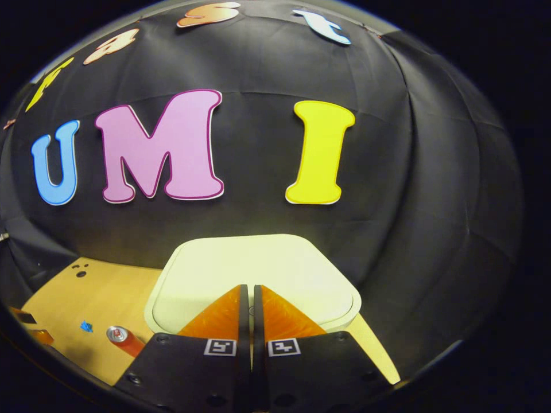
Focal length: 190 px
### The point at column 126, row 161 vs the point at column 286, row 231, which is nearer the lens?
the point at column 126, row 161

### The point at column 297, row 199 vs the point at column 210, row 183, which is nearer the lens?
the point at column 210, row 183

### Roughly how far is the point at column 187, row 211 from the point at column 127, row 328 in the actual scene?
around 42.2 centimetres

### Could you work out the distance between the point at column 210, row 183 and the point at column 297, row 199?
around 21.9 centimetres

### Measure the straight-line distance from the point at column 332, row 198 to the point at column 126, row 161.
around 55.2 centimetres

### What distance separates the point at column 127, row 328 from the camera?
around 24.7 centimetres

### How far away from the viewer does the point at column 332, row 198 sit?
around 49.1 centimetres

### Give the depth of the point at column 187, row 211 relative to the camera.
around 42.9 centimetres

